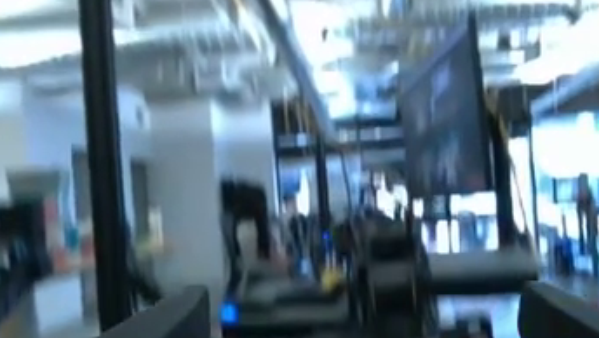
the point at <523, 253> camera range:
1366 millimeters.
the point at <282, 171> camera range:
4622 millimeters.
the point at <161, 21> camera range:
4210 millimeters.
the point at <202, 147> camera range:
4636 millimeters.
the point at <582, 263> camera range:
4608 millimeters.
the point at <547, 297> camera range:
95 millimeters.
